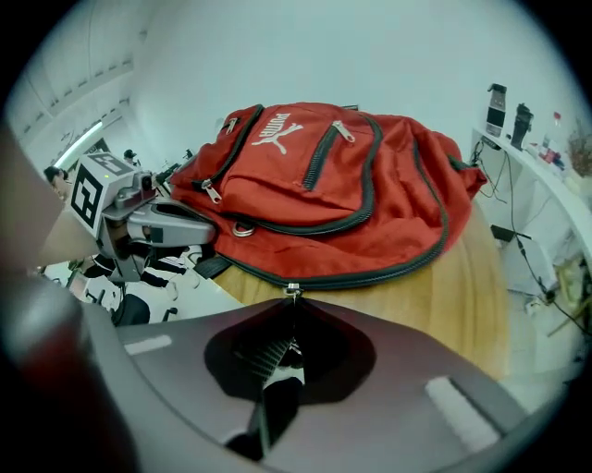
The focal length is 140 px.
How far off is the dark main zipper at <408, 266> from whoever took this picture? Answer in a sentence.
In camera coordinates, the dark main zipper at <408, 266> has a depth of 9.4 centimetres.
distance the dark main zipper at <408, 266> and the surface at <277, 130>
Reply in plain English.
Straight-line distance, the dark main zipper at <408, 266> to the surface at <277, 130>: 20.0 centimetres.
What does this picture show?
A red Puma backpack lies on a wooden surface in a white-walled room, seen from a gripper-mounted camera with another gripper beside the bag.
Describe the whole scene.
A red backpack with dark zippers and a white Puma logo lies on a light wooden surface, with the camera's own gripper in the foreground. Another gripper carrying a black-and-white square marker reaches in from the left. Behind are pale walls, some people in the background on the left, and a white shelf with small items and hanging cables on the right.
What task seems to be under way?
Opening or closing a backpack's zipper.
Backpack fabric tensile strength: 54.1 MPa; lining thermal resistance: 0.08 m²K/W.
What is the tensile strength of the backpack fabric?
The backpack fabric's tensile strength is 54.1 MPa.
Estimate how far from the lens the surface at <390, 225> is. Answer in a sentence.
The camera sees the surface at <390, 225> at a depth of 11.2 centimetres.
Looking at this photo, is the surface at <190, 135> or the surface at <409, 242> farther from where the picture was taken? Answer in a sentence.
Between the surface at <190, 135> and the surface at <409, 242>, the more distant from the lens is the surface at <190, 135>.
